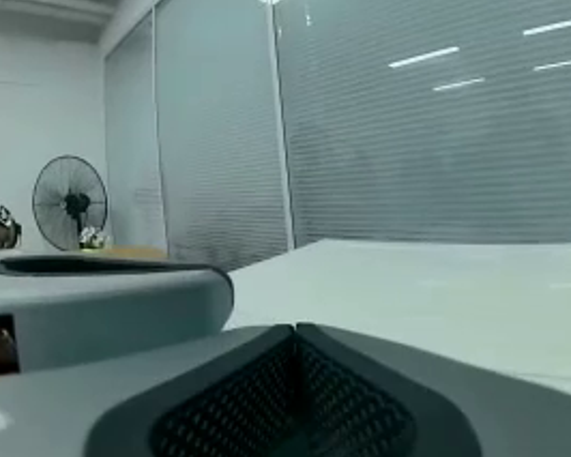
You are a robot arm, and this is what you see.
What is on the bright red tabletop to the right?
The tabletop on the right is white, not red, and nothing is plainly visible on it.
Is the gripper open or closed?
The gripper looks closed, with its two dark textured fingers meeting near the bottom center.
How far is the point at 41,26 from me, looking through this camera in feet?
7.1 ft
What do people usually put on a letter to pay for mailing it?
A postage stamp
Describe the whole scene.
The view looks across a white surface in an indoor room, with dark textured gripper fingers at the bottom and a rounded grey object on the left. Behind them are large glass panels with horizontal blinds that reflect ceiling lights. A black round fan stands near a white wall at the back left.
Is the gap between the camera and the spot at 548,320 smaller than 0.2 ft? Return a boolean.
False
